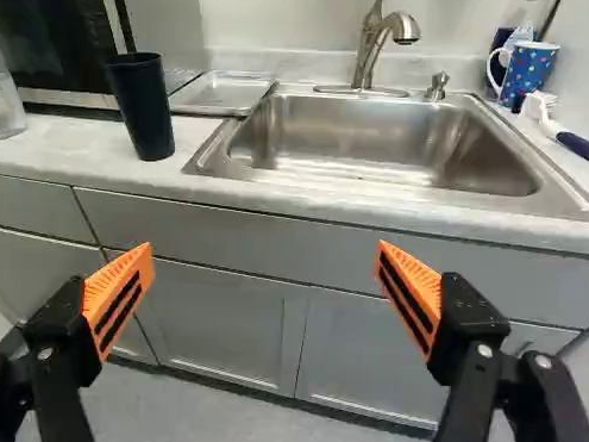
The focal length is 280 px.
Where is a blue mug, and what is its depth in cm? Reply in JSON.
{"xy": [527, 68], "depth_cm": 64.0}
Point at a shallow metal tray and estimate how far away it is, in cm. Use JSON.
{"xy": [220, 93], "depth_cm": 80.9}
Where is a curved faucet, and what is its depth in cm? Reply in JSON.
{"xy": [375, 44], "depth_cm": 68.5}
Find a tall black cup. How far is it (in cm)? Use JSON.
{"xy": [141, 106], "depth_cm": 45.5}
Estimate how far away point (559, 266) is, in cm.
39.2
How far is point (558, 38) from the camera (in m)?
0.652
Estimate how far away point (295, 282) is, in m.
0.553
